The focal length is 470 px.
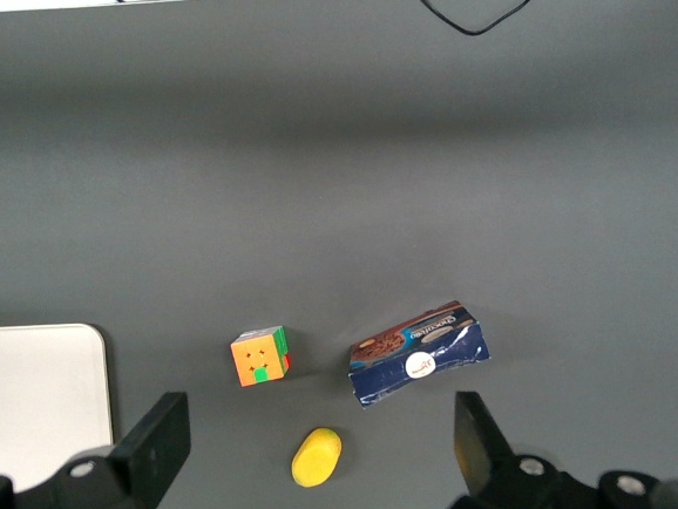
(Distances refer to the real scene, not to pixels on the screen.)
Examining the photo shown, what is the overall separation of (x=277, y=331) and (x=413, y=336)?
0.580 feet

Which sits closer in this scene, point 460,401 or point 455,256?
point 460,401

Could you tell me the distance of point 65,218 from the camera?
63.9 centimetres

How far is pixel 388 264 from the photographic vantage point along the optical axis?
0.624 metres

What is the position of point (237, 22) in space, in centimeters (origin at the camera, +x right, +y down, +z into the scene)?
(-13.3, -30.4, 60.6)

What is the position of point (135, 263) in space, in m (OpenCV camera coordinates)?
(-0.276, 0.012, 0.639)

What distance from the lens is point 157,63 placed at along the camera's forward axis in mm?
615

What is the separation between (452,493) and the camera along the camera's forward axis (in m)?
0.671

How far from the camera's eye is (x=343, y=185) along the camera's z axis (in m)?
0.618

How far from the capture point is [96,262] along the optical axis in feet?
2.105

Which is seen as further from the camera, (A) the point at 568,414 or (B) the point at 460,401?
(A) the point at 568,414

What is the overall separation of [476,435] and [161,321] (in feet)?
1.962

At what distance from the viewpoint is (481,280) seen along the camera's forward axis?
2.036ft

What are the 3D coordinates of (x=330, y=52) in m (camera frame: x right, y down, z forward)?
(-0.011, -0.266, 0.604)

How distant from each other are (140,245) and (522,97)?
544 millimetres

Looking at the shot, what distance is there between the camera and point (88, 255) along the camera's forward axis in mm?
642

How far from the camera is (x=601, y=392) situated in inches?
24.74

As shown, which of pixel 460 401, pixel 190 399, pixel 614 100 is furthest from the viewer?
pixel 190 399

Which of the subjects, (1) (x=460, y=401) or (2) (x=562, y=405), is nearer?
(1) (x=460, y=401)

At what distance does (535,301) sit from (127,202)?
0.563 metres

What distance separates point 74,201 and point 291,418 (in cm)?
41.6

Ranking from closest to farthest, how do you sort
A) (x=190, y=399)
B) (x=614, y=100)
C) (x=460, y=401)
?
(x=460, y=401) → (x=614, y=100) → (x=190, y=399)

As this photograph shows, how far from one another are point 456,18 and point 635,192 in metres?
0.326
